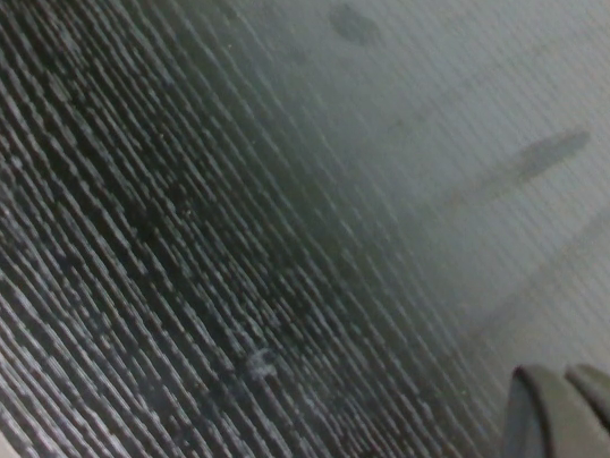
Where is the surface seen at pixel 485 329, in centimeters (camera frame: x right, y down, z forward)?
(5.1, 2.9, 19.8)

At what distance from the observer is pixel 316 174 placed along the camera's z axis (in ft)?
0.635

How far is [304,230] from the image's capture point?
0.189 metres

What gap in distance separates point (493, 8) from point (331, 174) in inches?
3.25

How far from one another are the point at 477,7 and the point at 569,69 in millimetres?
36

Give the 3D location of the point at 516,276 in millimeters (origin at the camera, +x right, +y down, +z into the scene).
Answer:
(62, 14, 205)

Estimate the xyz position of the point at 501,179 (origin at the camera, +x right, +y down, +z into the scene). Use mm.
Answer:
(60, -15, 211)

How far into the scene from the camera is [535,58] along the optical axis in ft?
0.735

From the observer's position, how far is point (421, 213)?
20.0 centimetres

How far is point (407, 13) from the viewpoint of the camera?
8.46 inches

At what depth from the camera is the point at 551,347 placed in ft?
0.663

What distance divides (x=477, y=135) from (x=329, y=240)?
6.0cm

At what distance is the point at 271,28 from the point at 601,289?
127 mm

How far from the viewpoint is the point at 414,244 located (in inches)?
7.78

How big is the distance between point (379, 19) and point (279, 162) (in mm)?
58

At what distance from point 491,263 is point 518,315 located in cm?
1.7

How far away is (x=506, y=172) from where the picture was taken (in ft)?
0.697

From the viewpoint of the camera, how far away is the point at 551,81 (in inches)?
8.81
